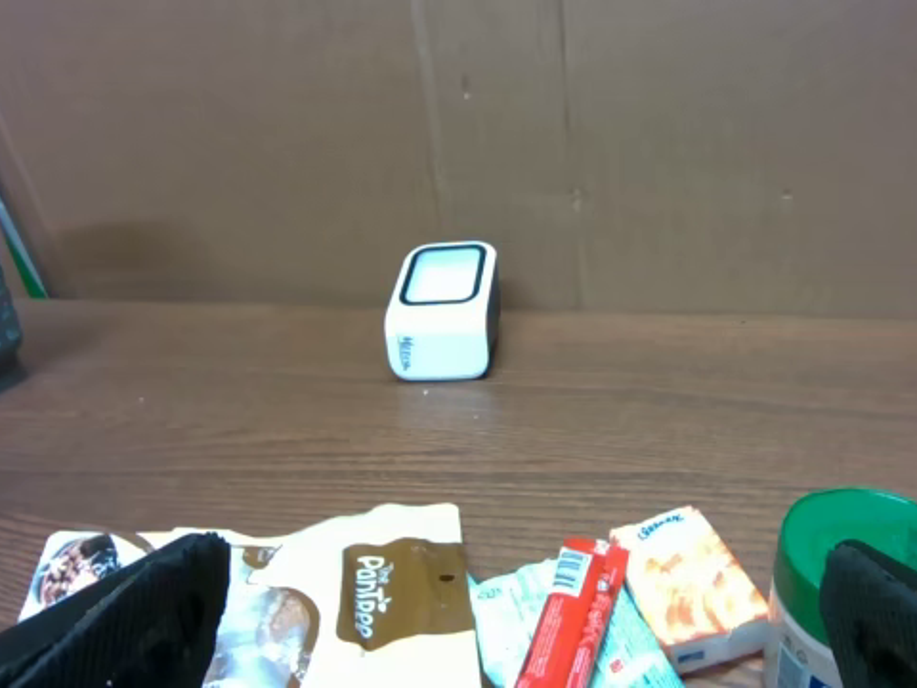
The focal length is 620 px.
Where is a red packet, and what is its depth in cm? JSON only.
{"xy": [591, 572], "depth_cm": 29.0}
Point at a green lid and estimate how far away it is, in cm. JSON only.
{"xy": [874, 516], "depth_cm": 23.1}
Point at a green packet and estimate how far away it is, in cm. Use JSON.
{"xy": [509, 599], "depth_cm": 29.4}
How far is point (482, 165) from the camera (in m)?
0.623
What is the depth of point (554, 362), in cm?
55.5
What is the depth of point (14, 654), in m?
0.059
